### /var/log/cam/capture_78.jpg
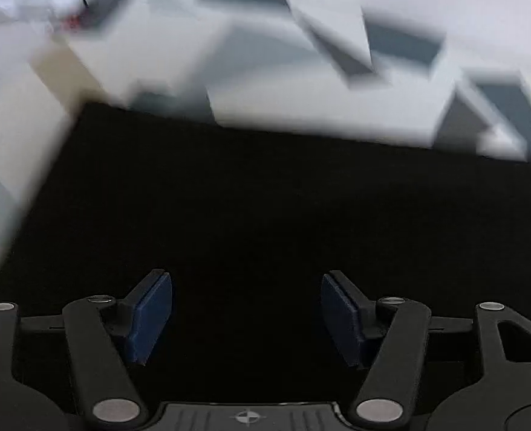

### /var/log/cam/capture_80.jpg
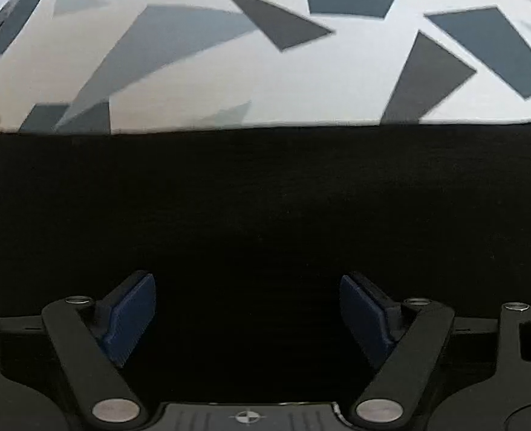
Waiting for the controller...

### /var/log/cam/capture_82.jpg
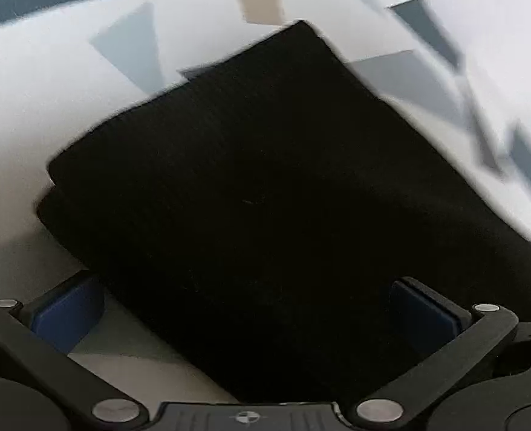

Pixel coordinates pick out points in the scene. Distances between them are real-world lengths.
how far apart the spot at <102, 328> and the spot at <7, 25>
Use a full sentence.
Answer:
The spot at <102, 328> and the spot at <7, 25> sit about 14.6 cm from each other.
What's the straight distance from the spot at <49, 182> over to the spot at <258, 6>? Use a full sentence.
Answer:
The Euclidean distance from the spot at <49, 182> to the spot at <258, 6> measures 21.2 cm.
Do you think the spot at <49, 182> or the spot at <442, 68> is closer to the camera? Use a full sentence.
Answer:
In the depth comparison of the spot at <49, 182> and the spot at <442, 68>, the closer one is the spot at <49, 182>.
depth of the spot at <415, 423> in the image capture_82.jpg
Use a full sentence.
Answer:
Measured from the camera, the spot at <415, 423> in the image capture_82.jpg is 6.3 cm away.
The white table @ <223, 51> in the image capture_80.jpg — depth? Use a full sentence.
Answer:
The depth of the white table @ <223, 51> in the image capture_80.jpg is 29.6 cm.
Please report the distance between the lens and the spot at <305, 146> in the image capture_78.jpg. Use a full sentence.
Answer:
The camera sees the spot at <305, 146> in the image capture_78.jpg at a depth of 29.2 cm.
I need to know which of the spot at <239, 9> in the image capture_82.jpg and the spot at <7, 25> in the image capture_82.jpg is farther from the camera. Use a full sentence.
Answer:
When the spot at <239, 9> in the image capture_82.jpg and the spot at <7, 25> in the image capture_82.jpg are compared by camera distance, the farther is the spot at <239, 9> in the image capture_82.jpg.
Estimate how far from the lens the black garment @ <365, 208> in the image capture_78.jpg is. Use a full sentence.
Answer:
As far as I can tell, the black garment @ <365, 208> in the image capture_78.jpg is 26.5 cm from the camera.
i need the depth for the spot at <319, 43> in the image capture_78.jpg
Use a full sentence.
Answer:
The spot at <319, 43> in the image capture_78.jpg is at a depth of 39.1 cm.
